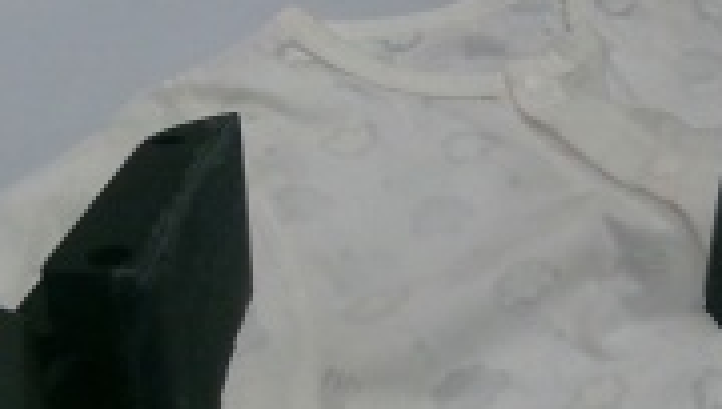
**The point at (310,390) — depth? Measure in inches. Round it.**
9

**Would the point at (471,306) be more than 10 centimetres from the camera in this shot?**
yes

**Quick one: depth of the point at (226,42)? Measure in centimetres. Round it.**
31

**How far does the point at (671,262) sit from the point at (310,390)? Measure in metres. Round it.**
0.12

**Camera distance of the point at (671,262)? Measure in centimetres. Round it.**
26

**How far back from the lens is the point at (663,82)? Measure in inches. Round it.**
12

